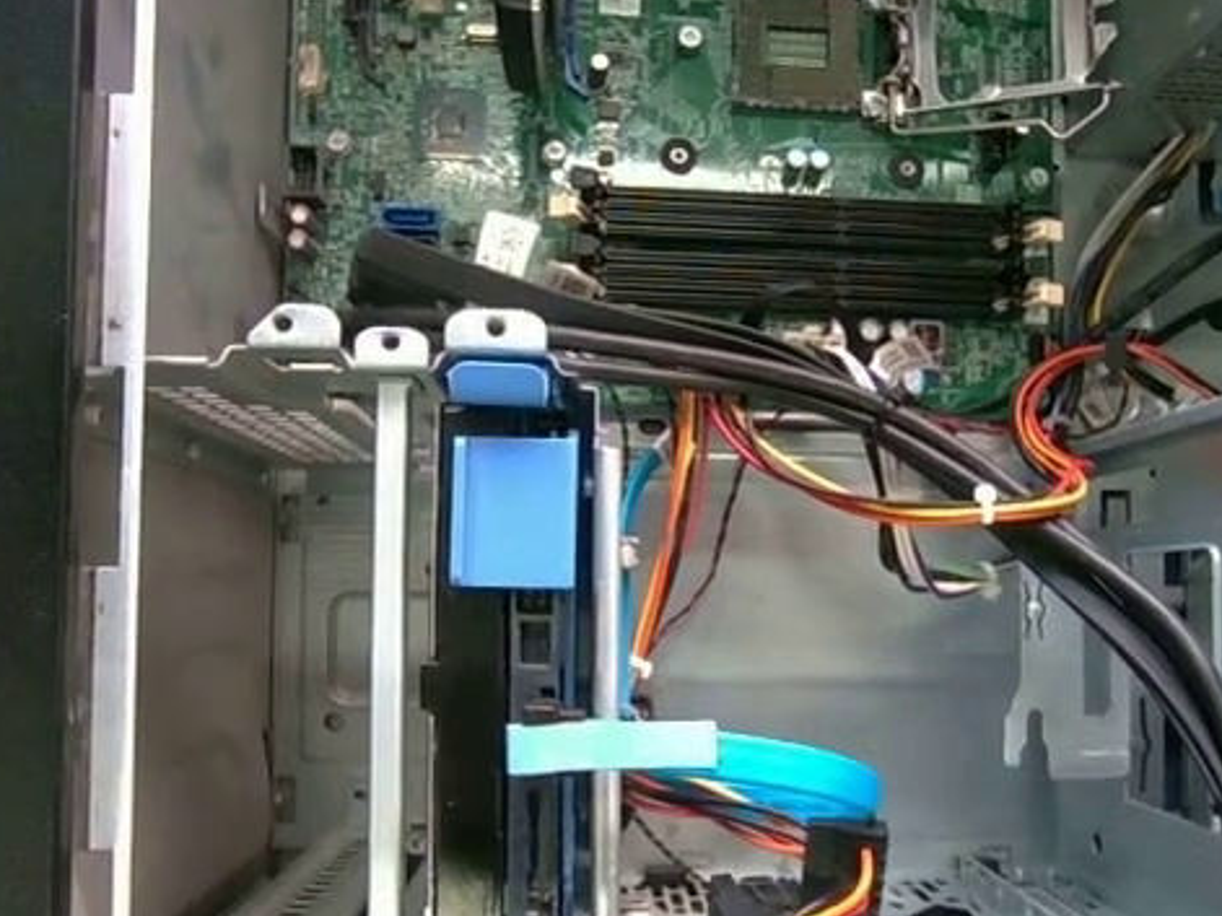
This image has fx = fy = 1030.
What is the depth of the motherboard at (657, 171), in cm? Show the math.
Physical span ~ 24.3 cm
Endpoints: (291, 171), (1054, 171)
Span in the image = 1054 - 291 = 763 px
Depth = focal length * physical span / span in the image = 1030 * 24.3 / 763 = 32.8 cm
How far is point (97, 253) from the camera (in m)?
0.162
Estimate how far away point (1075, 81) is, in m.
0.316
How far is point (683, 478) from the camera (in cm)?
26.2
